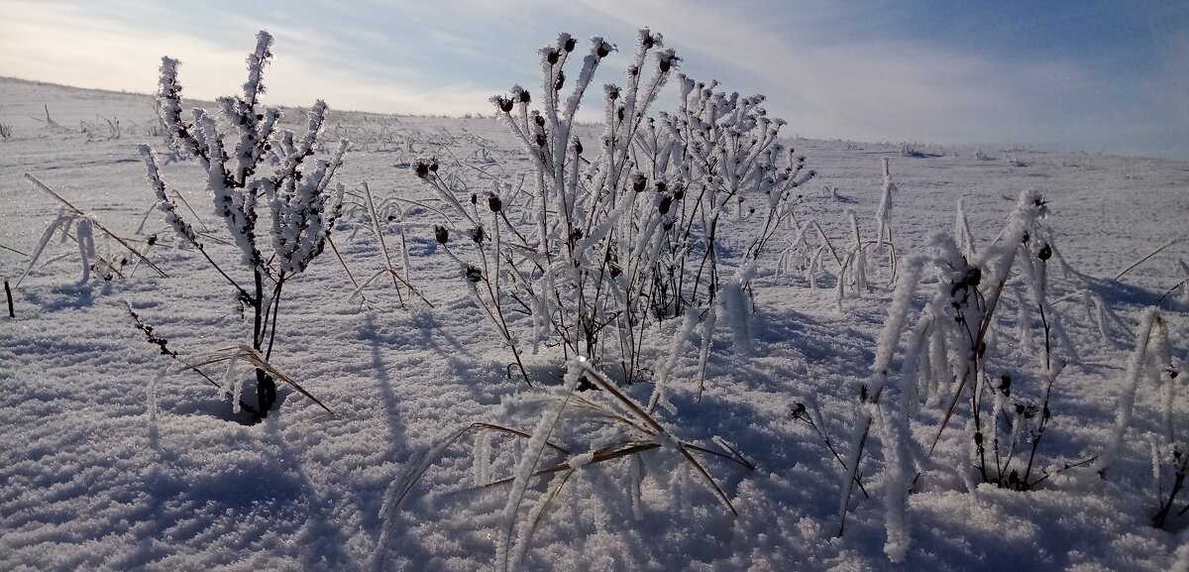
Camera distance of the small frosted shrub near 248,191? Tell me briefly.
That's 0.839 m.

Compute the norm of the vector from the small frosted shrub near 248,191 to the spot at pixel 984,452. Tell me briefly.
approx 0.827 m

how far away is the spot at pixel 210,487 from the camera in this shot
Tell me briefly.
Around 0.663 m.

Looking at this photo, what's the depth of the spot at pixel 984,452? Tell me briefly.
It's about 0.701 m away.

